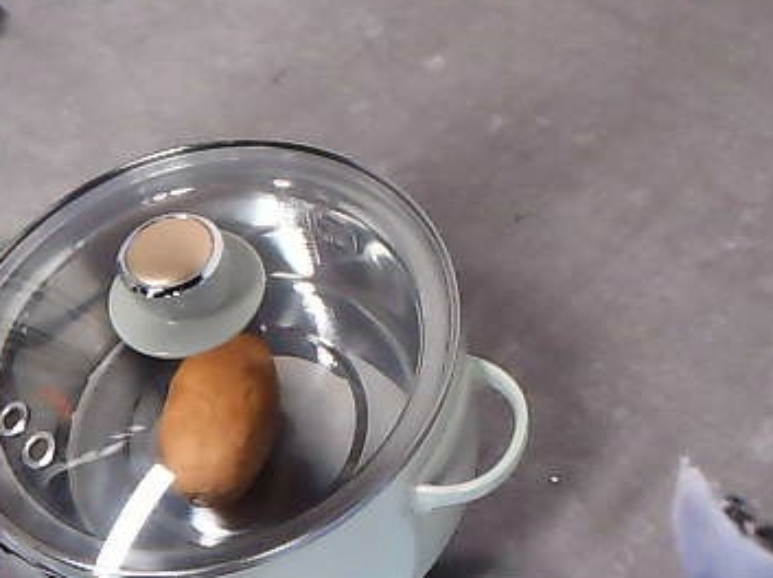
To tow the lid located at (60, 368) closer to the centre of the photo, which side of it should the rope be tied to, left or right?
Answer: right
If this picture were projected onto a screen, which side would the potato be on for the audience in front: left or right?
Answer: left
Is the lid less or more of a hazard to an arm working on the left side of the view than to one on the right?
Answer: more
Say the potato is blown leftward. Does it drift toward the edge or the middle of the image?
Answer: the edge
